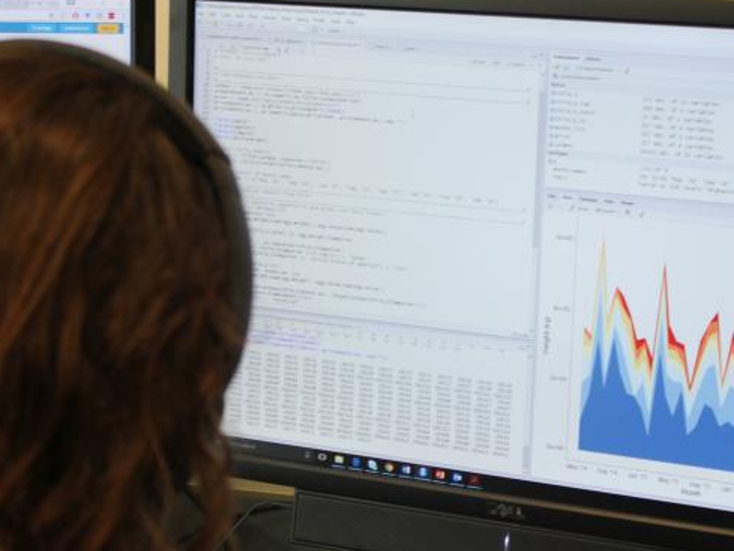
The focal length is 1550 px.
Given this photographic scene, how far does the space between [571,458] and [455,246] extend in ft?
0.55

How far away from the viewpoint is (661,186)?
101 cm

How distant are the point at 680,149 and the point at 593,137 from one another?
6cm

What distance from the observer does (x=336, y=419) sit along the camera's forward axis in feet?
3.69

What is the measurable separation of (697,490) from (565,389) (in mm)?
111

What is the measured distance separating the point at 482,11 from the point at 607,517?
35 centimetres

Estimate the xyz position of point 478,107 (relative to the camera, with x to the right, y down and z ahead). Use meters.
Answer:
(0.08, -0.11, 1.06)

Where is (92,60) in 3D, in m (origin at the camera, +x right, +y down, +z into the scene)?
(-0.11, -0.08, 0.62)

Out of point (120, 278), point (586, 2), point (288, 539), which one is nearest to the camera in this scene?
point (120, 278)

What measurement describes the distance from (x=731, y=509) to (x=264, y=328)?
14.1 inches

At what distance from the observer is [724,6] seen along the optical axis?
0.98m

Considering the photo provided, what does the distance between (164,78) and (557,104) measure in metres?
0.60

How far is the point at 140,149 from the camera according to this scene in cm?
60

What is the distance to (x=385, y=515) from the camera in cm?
112

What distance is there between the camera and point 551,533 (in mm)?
1070

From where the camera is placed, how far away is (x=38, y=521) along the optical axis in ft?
1.90

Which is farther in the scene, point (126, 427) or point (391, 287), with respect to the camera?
point (391, 287)

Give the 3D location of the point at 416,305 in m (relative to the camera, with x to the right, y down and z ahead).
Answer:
(0.03, 0.02, 1.08)

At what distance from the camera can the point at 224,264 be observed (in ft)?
2.10

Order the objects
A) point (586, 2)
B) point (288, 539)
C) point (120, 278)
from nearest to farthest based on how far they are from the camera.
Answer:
point (120, 278)
point (586, 2)
point (288, 539)

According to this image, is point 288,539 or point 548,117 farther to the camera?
point 288,539

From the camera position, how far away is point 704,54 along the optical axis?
3.27ft

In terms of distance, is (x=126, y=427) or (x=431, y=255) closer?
(x=126, y=427)
